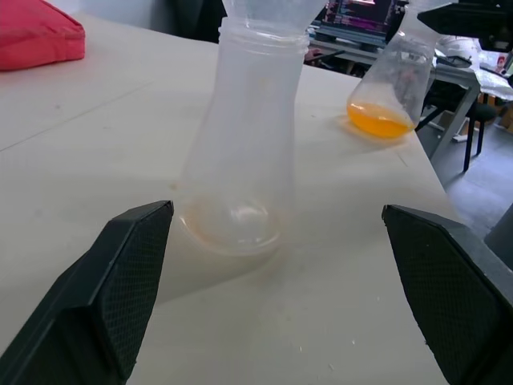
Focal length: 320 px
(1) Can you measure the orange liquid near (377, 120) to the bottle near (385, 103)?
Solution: ~0.9 inches
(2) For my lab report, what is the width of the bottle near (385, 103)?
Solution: ~2.9 inches
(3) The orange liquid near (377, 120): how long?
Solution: ~3.4 inches
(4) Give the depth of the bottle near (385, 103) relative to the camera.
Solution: ~16.2 inches
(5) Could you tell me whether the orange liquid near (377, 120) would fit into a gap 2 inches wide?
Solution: Yes
